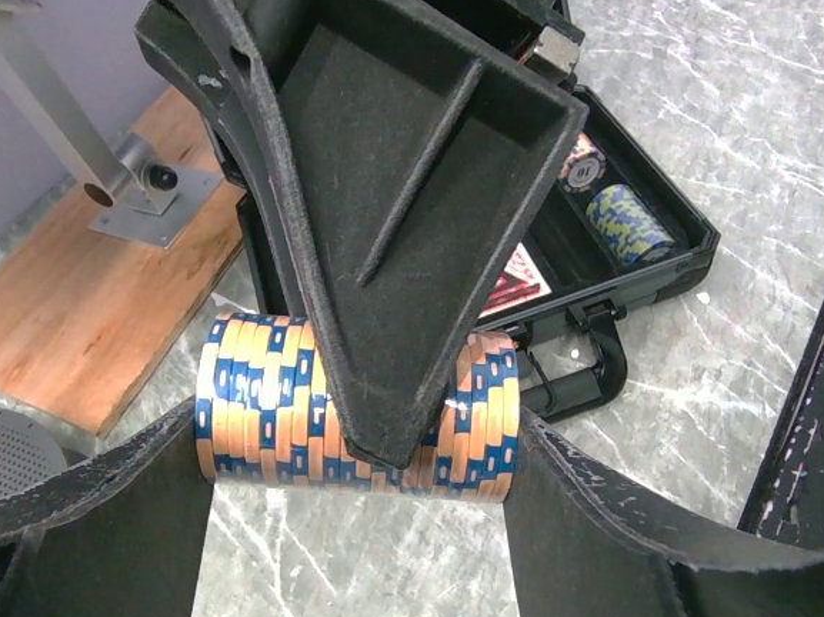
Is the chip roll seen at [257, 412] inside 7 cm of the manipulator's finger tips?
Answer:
Yes
